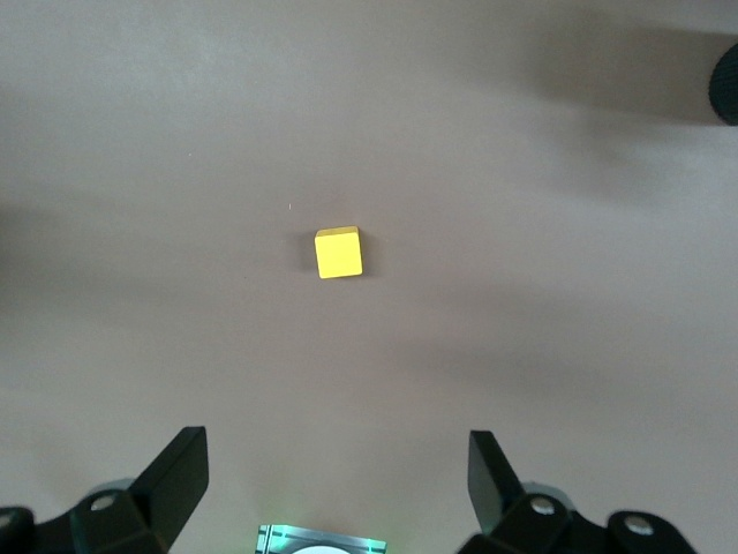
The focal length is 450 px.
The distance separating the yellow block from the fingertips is 35.6 cm.
